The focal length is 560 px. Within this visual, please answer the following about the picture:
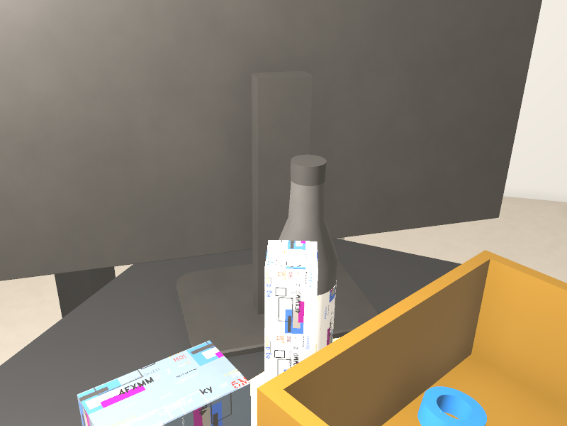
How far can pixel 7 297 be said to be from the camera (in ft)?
7.100

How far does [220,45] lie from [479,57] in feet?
0.953

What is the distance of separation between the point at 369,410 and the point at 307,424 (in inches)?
5.68

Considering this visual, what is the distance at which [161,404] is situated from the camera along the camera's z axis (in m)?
0.429

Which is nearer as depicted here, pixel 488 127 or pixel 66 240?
pixel 66 240

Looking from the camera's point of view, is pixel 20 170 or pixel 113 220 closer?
pixel 20 170

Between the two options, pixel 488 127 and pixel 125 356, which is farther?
pixel 488 127

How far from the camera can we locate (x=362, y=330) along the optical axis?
0.447m

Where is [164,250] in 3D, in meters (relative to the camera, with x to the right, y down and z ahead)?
(-0.129, 0.041, 0.612)

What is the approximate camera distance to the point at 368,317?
64.9 centimetres

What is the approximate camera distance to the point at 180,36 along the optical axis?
1.723 ft

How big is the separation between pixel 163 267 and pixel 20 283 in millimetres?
1741

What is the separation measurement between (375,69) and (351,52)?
0.034 metres

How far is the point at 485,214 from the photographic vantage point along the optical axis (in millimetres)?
722

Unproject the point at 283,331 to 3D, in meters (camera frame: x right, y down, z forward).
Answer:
(0.000, 0.092, 0.438)

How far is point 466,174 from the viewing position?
0.686 m

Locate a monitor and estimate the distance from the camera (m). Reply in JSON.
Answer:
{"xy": [226, 123], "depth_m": 0.573}

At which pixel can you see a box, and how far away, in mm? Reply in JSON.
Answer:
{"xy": [289, 304], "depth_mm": 427}

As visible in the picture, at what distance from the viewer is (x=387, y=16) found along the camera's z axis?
1.886 ft
